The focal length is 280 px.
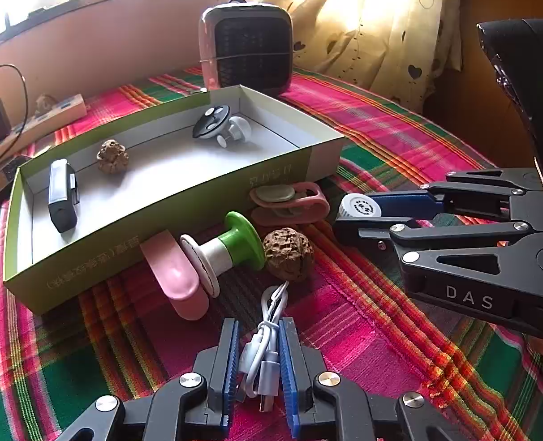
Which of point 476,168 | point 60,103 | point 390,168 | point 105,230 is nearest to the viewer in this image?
point 105,230

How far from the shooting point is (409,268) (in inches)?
3.85

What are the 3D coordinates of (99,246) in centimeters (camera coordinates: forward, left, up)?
(11.8, 8.6, -1.0)

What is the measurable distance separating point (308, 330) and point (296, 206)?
0.073 meters

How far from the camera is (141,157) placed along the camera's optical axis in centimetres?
22.2

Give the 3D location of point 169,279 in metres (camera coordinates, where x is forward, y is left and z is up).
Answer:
(0.114, 0.045, -0.025)

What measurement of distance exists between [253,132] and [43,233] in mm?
207

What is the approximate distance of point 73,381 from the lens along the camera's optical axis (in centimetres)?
9.1

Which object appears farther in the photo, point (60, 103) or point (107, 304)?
point (60, 103)

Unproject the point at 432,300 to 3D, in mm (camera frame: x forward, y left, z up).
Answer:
(94, -65, -30)

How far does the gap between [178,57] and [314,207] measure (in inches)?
20.27

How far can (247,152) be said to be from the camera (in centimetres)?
23.3

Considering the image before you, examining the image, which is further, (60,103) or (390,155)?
(60,103)

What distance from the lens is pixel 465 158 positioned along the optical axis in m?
0.294

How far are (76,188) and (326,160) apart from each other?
194mm

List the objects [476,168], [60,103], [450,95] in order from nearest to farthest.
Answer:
[476,168], [60,103], [450,95]

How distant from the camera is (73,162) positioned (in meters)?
0.202

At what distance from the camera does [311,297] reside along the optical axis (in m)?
0.138

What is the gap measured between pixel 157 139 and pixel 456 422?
12.33 inches

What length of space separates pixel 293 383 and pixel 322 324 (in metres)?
0.062

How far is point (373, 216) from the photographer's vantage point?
0.160 metres

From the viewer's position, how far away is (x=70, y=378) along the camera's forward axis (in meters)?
0.092

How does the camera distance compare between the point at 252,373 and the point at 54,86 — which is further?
the point at 54,86
